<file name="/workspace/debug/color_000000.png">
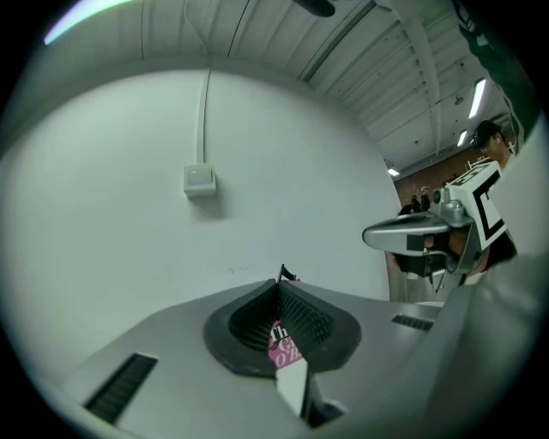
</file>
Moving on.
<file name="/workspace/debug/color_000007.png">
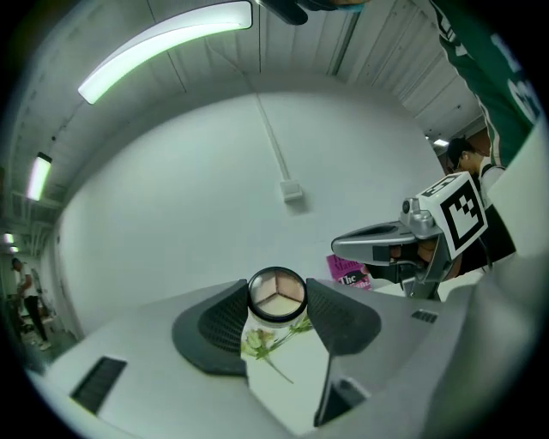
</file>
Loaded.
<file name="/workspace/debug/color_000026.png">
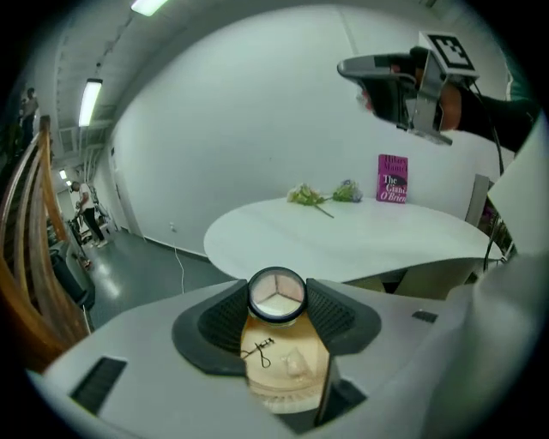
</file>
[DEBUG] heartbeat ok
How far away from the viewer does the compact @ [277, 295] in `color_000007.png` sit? about 90 mm
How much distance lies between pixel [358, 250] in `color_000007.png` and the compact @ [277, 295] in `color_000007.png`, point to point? about 124 mm
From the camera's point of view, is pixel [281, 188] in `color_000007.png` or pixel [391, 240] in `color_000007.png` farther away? pixel [281, 188] in `color_000007.png`
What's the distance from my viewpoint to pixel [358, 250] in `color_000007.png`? about 149 mm
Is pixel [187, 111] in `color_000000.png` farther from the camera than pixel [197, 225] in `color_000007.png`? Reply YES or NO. NO
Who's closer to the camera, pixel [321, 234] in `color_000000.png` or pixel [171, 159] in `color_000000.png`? pixel [171, 159] in `color_000000.png`
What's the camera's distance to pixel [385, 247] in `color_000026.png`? about 247 mm
